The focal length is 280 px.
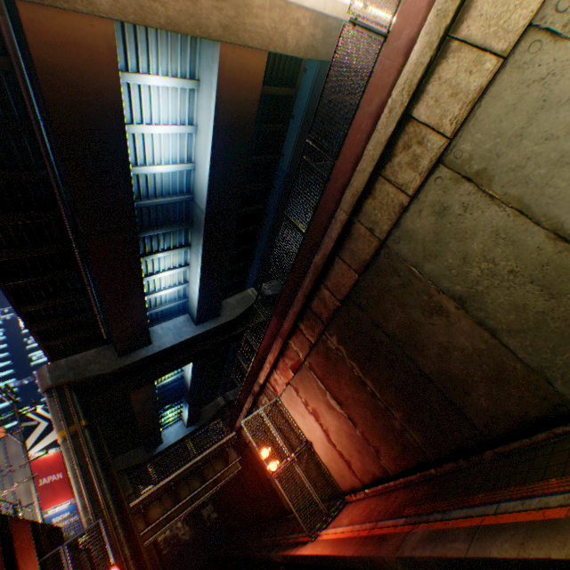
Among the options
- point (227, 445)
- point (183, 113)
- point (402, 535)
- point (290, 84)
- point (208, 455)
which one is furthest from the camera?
point (227, 445)

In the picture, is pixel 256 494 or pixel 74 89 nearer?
pixel 74 89

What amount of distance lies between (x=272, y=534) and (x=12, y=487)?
1441 centimetres

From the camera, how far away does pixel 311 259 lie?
30.3ft

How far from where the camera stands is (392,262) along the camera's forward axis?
22.3ft

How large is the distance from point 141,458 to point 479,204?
1786 inches

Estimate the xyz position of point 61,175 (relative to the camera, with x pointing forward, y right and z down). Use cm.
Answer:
(1085, -849, -419)

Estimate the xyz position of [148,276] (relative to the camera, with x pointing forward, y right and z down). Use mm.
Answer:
(17438, -8365, -518)

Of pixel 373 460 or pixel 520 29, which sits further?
pixel 373 460

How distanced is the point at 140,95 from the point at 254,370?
1324 centimetres

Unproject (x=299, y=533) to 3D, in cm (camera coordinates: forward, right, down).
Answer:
(1239, 64, 1082)

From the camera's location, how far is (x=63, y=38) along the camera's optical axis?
7.61m

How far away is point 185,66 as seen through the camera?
11125 millimetres

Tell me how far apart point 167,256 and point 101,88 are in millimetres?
9875

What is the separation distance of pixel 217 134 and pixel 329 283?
8.45m

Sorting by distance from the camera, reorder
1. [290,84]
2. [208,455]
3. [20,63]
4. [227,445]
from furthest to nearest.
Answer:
[227,445]
[208,455]
[290,84]
[20,63]

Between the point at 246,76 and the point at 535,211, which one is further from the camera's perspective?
the point at 246,76

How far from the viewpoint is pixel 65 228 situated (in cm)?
1274

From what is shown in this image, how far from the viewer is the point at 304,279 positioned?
9805 millimetres

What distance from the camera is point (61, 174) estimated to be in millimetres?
10828

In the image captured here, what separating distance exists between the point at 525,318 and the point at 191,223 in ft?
50.6

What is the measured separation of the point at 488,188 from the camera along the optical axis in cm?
495

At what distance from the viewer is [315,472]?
39.4 feet
